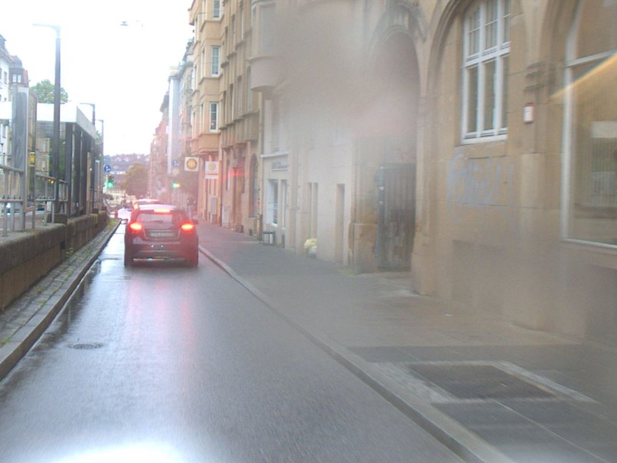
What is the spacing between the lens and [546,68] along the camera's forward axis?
1139 cm

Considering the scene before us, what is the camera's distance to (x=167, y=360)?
32.2ft

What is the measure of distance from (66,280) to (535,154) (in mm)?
9698

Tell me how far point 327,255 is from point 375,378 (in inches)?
639

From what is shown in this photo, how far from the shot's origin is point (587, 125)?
11.6 m

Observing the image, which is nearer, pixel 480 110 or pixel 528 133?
pixel 528 133

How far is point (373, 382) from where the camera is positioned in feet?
27.0

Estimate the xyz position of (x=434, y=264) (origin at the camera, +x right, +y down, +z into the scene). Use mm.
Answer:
(2013, 494, 15793)

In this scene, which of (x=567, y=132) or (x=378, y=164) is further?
(x=378, y=164)

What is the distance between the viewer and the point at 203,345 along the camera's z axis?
1085 centimetres

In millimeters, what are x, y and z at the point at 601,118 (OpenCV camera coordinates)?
(3445, -1274, 11669)

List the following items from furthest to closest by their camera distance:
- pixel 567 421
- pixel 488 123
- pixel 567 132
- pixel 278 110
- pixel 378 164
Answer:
pixel 278 110, pixel 378 164, pixel 488 123, pixel 567 132, pixel 567 421

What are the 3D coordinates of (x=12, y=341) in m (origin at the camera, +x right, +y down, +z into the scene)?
(-3.01, 1.07, 9.72)

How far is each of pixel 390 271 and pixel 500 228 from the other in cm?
721

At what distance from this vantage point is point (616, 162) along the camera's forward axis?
11073 mm

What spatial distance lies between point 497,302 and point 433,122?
3.31m

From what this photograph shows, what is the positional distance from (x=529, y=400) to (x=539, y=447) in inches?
61.3

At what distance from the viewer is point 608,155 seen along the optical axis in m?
11.7

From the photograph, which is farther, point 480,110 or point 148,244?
point 148,244

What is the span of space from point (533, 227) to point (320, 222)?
14.3 meters

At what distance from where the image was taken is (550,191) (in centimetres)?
1140

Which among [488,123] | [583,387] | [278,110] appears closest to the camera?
[583,387]

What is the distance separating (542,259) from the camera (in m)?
11.5
